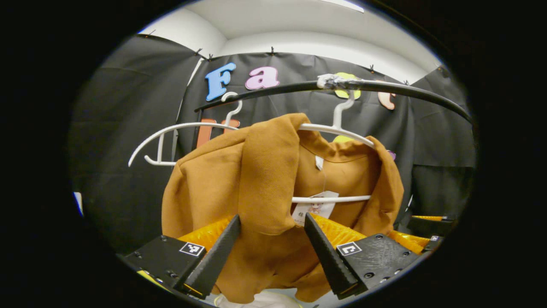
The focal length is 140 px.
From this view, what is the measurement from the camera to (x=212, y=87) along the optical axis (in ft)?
2.465

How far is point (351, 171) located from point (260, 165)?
12.0 cm

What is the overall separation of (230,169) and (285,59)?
0.998 metres

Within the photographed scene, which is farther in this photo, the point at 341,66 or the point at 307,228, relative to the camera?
the point at 341,66

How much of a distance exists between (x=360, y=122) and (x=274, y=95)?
0.527 m

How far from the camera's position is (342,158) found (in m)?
0.168

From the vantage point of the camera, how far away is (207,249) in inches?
2.58

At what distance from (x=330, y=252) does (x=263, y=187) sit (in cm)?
8.0

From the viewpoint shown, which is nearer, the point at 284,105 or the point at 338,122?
the point at 338,122

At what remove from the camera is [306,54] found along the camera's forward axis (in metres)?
0.719

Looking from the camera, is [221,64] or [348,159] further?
[221,64]

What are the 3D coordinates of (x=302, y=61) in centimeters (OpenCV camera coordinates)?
(18.2, -74.3, 72.0)

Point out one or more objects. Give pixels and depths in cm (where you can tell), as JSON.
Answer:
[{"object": "empty white hanger", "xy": [182, 125]}, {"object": "brown jacket", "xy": [265, 171], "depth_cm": 11.7}, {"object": "black rail", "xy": [397, 89]}]

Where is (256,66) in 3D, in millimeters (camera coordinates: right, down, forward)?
(-134, -692, 745)

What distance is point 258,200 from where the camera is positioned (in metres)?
0.114

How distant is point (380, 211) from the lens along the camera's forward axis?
0.420 feet

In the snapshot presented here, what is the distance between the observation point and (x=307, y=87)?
6.77 inches

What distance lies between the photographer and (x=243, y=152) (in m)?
0.124
